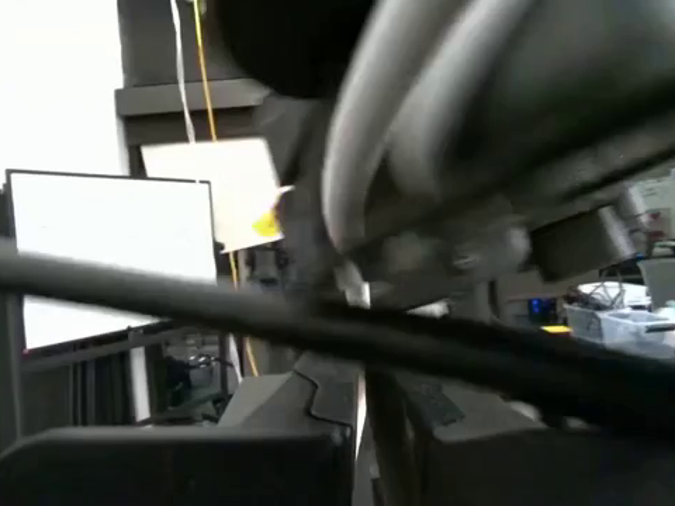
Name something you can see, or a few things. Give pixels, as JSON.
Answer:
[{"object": "cord", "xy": [349, 183]}]

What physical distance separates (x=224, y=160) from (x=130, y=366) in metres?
1.543

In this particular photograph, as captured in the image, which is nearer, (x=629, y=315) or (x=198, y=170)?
(x=629, y=315)

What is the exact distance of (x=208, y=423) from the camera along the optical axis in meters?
3.006

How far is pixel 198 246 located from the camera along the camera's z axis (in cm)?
294.0

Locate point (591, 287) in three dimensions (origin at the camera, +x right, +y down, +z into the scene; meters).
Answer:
(1.253, 0.170, 2.295)

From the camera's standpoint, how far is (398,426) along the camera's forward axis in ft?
0.237

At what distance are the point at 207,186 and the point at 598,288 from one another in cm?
235.7

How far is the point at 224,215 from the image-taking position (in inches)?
128.85

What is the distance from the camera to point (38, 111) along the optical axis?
261.8cm

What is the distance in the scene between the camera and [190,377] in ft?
11.214

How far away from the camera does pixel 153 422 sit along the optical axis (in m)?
2.959

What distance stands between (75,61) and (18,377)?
2.026 metres

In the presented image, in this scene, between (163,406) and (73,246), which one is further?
(163,406)

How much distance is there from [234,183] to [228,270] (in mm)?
636

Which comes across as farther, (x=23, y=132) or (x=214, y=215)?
(x=214, y=215)

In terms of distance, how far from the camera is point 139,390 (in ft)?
9.619

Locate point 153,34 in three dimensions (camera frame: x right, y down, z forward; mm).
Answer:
(-1319, -1571, 3187)
